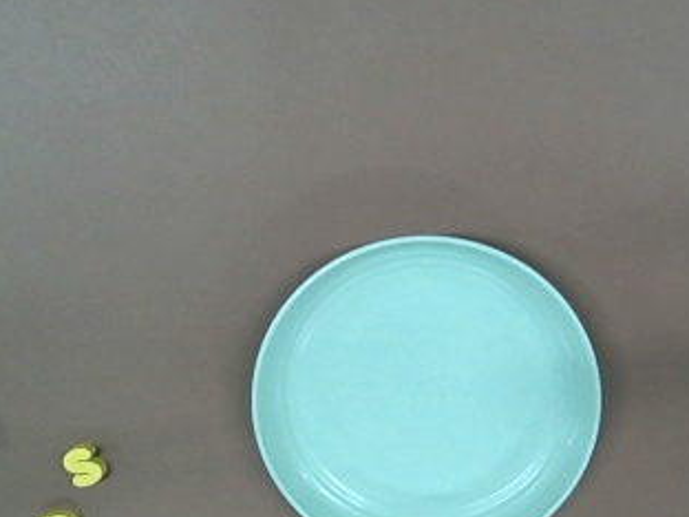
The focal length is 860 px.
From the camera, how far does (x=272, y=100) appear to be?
480 millimetres

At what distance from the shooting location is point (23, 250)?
51.3 cm

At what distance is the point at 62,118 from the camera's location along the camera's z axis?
495mm

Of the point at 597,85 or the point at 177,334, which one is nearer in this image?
the point at 597,85

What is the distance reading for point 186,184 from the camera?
495 mm

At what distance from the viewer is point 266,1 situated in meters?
0.47

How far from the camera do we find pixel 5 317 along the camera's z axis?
523 mm

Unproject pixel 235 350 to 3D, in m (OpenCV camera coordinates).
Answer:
(-0.063, 0.054, 0.511)

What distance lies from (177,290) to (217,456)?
0.343 ft

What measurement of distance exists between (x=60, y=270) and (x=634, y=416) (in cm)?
34.6

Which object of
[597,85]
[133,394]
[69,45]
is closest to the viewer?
[597,85]

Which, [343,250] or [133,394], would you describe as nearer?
[343,250]

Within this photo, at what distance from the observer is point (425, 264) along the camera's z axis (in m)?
0.48

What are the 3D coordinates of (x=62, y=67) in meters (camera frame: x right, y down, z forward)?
(-0.149, -0.102, 0.489)

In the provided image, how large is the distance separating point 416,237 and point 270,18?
5.48 inches

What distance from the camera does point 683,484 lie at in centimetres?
49.5

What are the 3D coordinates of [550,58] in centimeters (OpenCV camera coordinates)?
(11.1, -10.8, 45.7)

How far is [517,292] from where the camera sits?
47.2 cm

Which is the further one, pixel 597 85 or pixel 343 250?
pixel 343 250

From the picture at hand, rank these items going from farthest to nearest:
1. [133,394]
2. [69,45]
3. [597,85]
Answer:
[133,394] > [69,45] > [597,85]

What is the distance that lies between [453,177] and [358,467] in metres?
0.18

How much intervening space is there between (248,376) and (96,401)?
0.09m

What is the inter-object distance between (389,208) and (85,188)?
0.17 m
